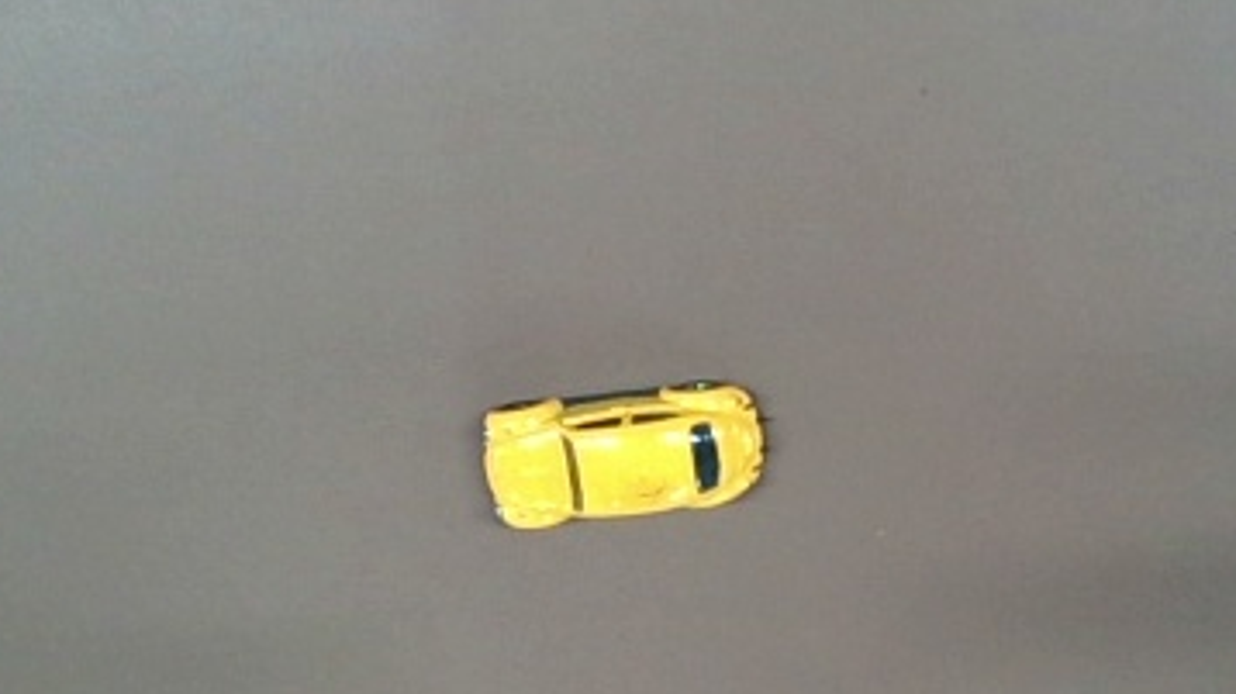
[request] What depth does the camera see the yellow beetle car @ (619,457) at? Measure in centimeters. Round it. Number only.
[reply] 50
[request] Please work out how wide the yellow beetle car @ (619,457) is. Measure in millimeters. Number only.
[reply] 48
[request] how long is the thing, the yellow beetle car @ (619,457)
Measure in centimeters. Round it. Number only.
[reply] 11
